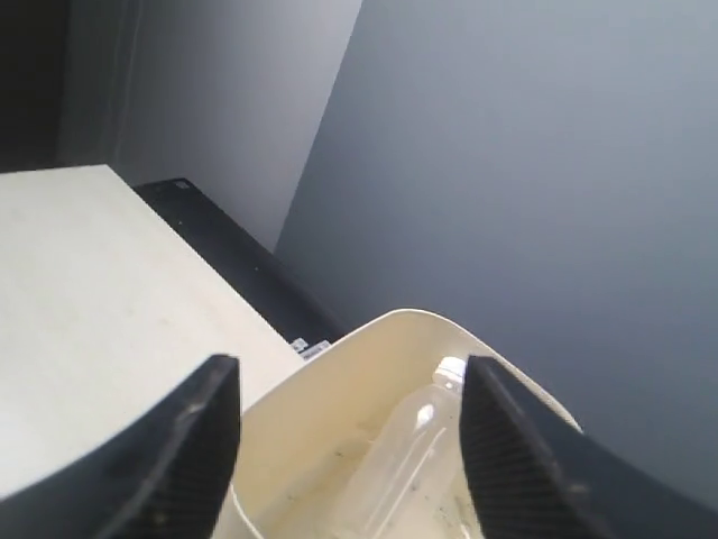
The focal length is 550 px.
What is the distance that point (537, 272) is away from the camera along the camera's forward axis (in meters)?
0.703

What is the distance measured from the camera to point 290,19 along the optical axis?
3.056 feet

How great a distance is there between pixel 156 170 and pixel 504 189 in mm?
882

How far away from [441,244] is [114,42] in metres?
0.951

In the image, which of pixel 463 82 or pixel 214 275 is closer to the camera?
pixel 214 275

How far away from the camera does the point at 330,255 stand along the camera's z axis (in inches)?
35.75

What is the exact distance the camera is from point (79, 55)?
1.367m

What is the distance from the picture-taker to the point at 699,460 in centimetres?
64.4

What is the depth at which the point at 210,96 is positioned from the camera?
110.6cm

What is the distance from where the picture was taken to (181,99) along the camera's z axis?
117.0 centimetres

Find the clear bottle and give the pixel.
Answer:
(410, 450)

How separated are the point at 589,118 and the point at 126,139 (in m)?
1.092

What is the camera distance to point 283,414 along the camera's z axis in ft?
1.143

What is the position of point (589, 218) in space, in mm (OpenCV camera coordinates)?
(272, -32, 652)

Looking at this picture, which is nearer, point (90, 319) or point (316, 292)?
point (90, 319)

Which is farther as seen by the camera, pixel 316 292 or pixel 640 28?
pixel 316 292

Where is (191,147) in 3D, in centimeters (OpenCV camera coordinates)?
(-35.5, -21.0, 118.4)

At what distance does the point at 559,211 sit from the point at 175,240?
457mm
